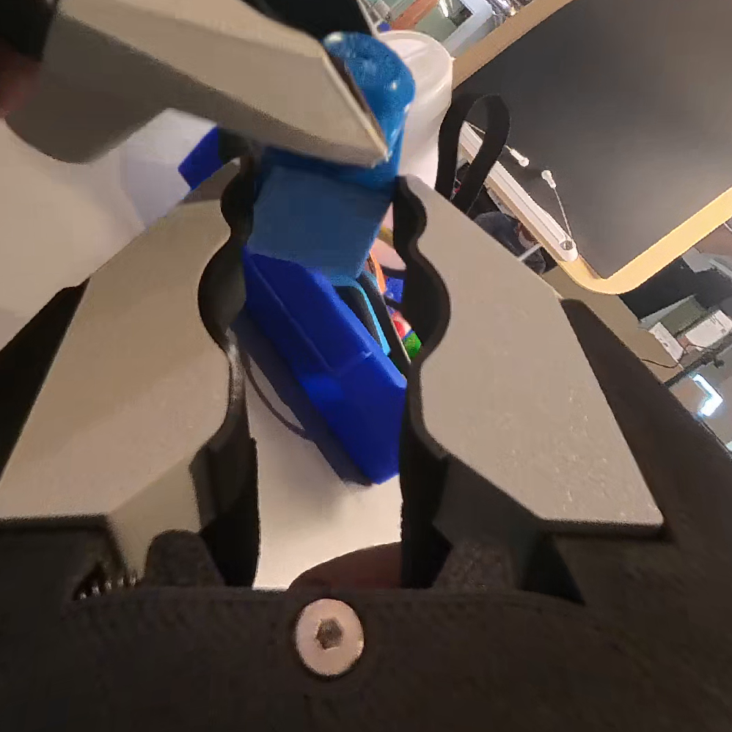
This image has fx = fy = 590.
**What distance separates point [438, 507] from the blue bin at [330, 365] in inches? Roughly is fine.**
Straight line: 9 inches.

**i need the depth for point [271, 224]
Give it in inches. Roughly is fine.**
I'd say 5 inches.

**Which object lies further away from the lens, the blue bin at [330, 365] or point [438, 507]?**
the blue bin at [330, 365]

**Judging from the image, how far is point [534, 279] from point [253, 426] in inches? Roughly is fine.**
roughly 8 inches

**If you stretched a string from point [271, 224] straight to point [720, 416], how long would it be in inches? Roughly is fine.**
It comes to 221 inches.

